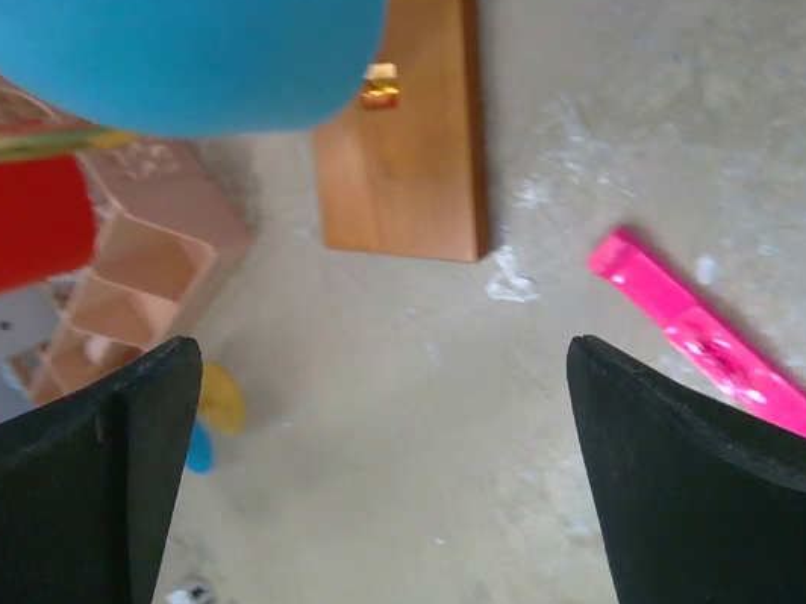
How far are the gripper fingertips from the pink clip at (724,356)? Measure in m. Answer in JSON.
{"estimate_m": 0.247}
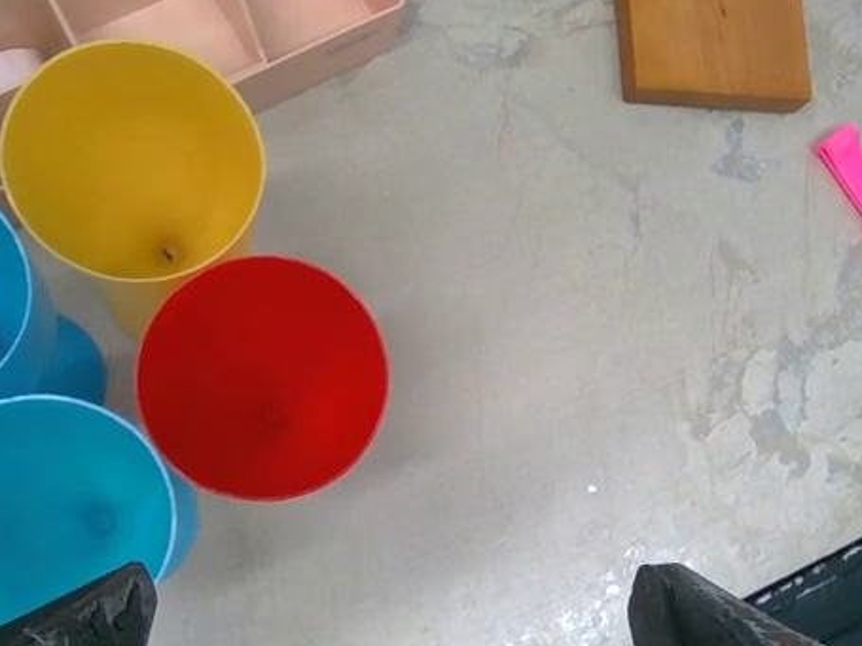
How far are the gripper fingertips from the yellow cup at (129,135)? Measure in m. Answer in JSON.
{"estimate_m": 0.247}
